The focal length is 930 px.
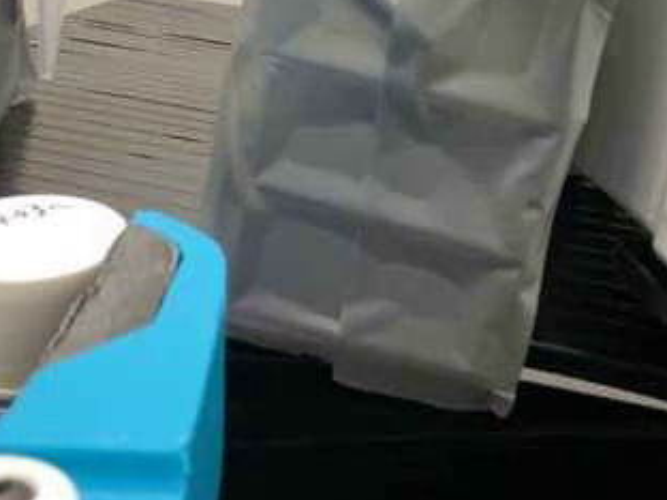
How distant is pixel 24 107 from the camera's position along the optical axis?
1.412 feet

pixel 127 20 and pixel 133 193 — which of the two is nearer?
pixel 133 193

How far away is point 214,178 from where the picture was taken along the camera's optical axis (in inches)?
9.74

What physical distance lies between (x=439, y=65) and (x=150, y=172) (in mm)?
184

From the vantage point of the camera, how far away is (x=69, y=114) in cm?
43.4

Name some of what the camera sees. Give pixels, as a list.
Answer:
- white cap [24, 255]

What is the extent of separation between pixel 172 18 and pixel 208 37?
6.7 cm

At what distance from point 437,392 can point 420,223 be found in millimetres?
52

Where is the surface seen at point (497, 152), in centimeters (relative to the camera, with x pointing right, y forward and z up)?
(4.0, 23.0, 2.4)

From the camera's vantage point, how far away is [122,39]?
0.603 m

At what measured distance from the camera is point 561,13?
21.4 cm

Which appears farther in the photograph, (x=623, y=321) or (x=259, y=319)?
(x=623, y=321)

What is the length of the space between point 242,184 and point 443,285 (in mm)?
59

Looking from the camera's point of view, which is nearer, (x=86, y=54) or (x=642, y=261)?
(x=642, y=261)

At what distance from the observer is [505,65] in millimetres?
220

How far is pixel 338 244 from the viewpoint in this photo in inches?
9.76

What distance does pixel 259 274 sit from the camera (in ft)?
0.838

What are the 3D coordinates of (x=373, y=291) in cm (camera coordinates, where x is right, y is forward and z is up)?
(1.1, 25.1, -1.1)
